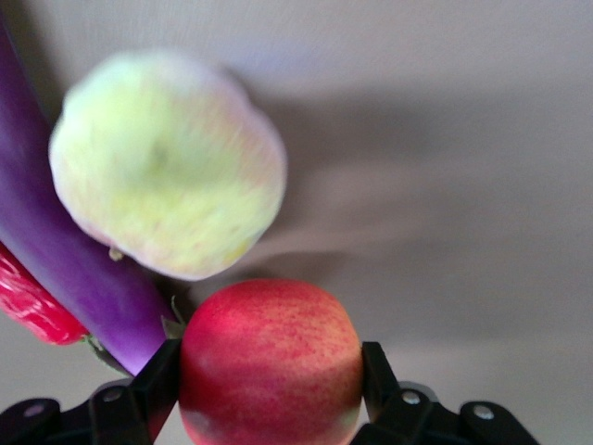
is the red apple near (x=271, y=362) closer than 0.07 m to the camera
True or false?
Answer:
False.
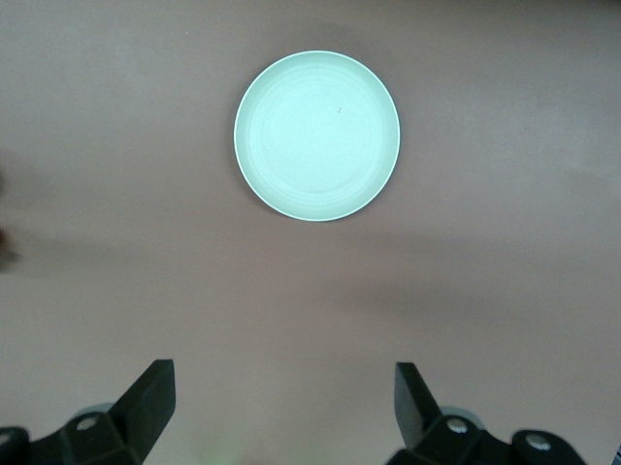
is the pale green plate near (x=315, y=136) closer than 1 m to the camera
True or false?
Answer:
True.
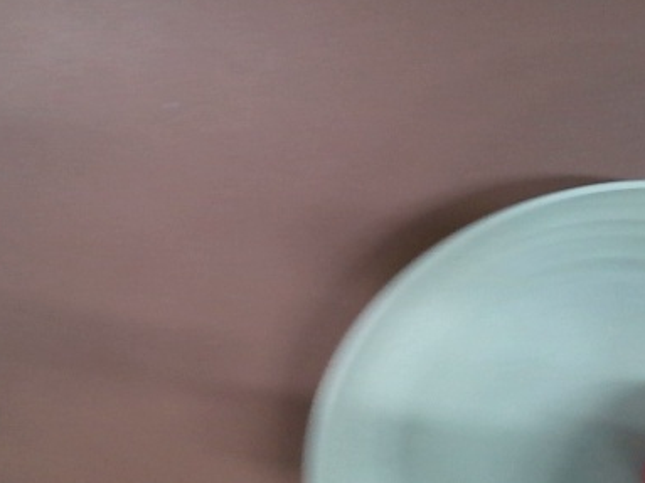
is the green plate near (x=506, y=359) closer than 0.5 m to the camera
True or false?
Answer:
True.
